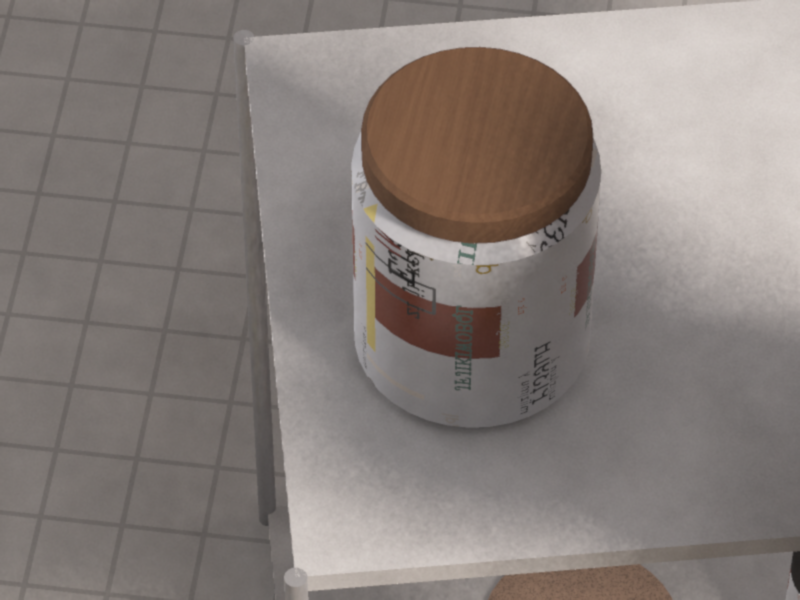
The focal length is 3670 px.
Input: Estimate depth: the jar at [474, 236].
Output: 1.21 m.
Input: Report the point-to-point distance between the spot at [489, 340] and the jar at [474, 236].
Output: 0.05 m.
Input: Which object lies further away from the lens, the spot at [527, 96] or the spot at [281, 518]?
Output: The spot at [281, 518].
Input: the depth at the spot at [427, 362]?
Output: 1.27 m.
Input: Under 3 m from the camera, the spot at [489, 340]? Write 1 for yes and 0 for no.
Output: 1
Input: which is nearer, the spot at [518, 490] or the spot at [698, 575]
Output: The spot at [518, 490].
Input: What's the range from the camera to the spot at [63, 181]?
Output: 1.79 m.
